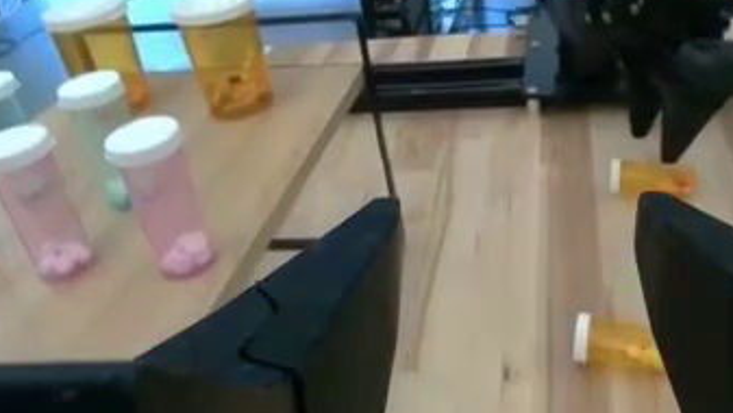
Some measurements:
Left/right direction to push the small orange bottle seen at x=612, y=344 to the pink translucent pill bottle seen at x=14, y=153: left.
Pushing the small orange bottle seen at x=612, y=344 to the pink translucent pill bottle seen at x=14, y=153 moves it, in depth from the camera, closer
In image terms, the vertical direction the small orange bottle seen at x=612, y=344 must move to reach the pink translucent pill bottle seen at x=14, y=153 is up.
